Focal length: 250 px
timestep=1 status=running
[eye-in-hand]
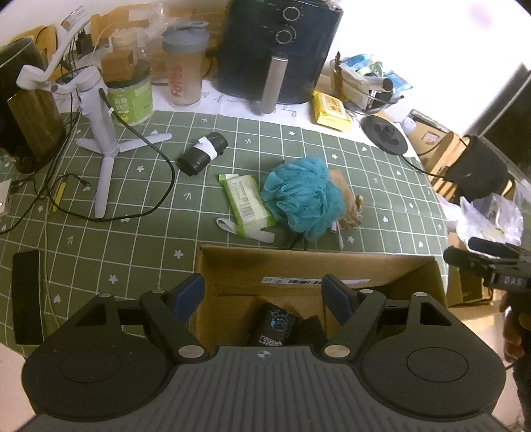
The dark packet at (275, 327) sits 29.9 cm from the camera.
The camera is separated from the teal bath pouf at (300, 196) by 33.7 cm.
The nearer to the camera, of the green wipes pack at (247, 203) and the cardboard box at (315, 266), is the cardboard box.
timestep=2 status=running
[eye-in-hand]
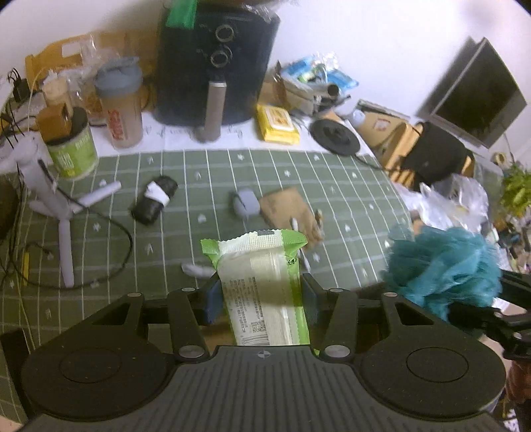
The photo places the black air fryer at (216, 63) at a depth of 38.8 cm.
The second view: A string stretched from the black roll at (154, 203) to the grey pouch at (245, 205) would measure 15.9 cm.
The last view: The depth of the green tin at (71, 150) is 32.9 cm.
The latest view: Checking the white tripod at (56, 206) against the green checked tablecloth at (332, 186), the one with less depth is the white tripod.
